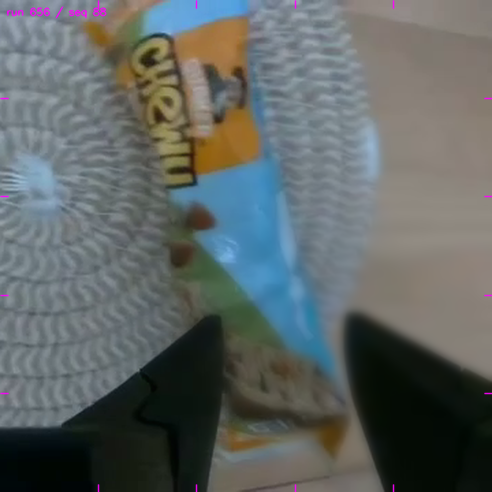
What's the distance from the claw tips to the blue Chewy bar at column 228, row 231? 27 mm
